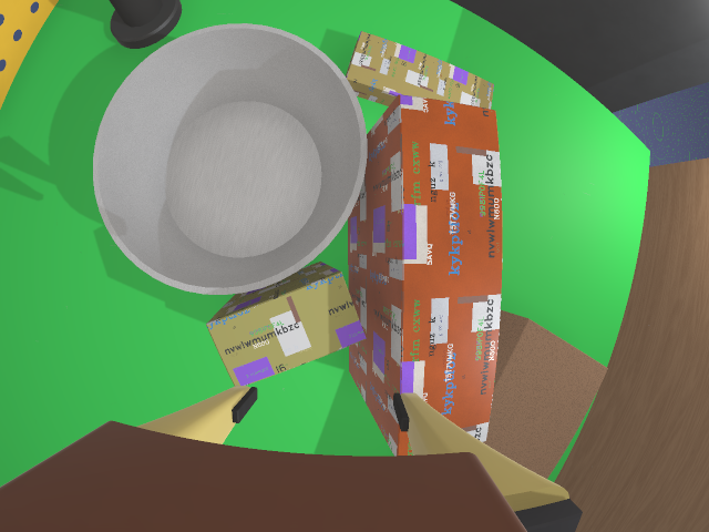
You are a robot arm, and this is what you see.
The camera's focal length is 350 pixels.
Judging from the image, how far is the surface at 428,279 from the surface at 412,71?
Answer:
Approximately 25 cm.
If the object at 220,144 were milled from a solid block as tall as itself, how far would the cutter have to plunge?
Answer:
Approximately 11 cm.
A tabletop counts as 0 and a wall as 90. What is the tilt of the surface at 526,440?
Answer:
Approximately 0 degrees.
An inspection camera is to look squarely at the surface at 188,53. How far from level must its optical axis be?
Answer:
Approximately 3 degrees.
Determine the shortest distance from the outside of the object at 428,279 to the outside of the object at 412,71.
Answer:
Approximately 6 cm.
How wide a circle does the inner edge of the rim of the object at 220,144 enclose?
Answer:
Approximately 20 cm.
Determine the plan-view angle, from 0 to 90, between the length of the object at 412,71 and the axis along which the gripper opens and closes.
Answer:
Approximately 13 degrees.
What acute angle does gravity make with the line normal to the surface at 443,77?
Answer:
Approximately 0 degrees.
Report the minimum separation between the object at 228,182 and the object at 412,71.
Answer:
Approximately 5 cm.
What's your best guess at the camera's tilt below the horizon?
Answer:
Approximately 78 degrees.
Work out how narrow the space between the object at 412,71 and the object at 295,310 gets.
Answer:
Approximately 18 cm.
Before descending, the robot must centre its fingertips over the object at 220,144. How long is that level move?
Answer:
Approximately 14 cm.
